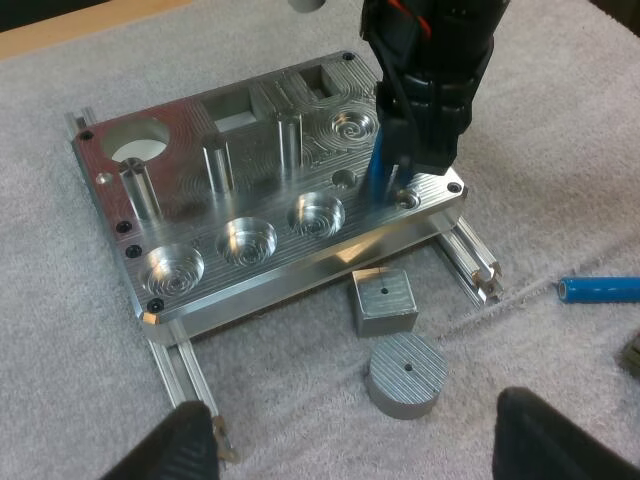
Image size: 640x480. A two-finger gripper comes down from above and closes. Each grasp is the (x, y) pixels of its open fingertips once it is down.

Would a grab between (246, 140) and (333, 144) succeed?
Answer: Yes

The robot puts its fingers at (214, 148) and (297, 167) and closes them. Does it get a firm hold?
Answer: No

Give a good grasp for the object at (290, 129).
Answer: [[255, 150], [323, 144]]

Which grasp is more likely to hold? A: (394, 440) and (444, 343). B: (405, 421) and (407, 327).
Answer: A

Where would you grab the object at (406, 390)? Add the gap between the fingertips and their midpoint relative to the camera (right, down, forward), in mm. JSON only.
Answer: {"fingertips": [[353, 362], [455, 398]], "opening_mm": 71, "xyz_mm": [48, 87, 409]}

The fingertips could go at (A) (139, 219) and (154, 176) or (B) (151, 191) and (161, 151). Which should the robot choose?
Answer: A

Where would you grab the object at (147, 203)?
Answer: [[113, 205], [171, 188]]

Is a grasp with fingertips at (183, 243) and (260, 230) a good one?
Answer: No

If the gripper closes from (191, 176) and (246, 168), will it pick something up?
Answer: Yes

